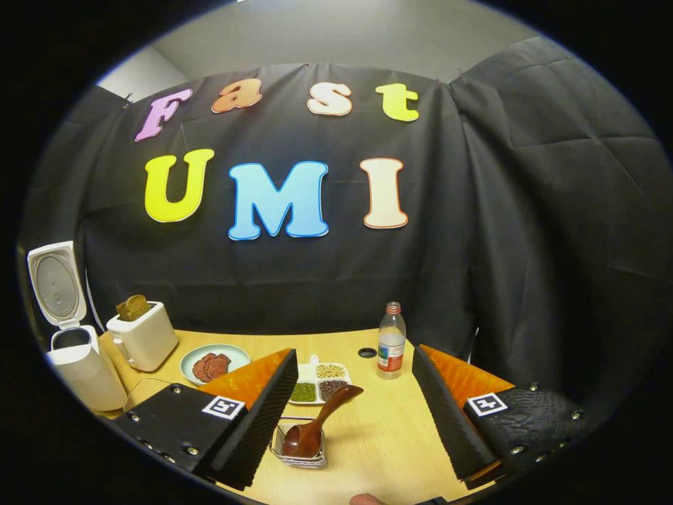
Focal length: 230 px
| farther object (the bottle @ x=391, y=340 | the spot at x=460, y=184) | the spot at x=460, y=184 |
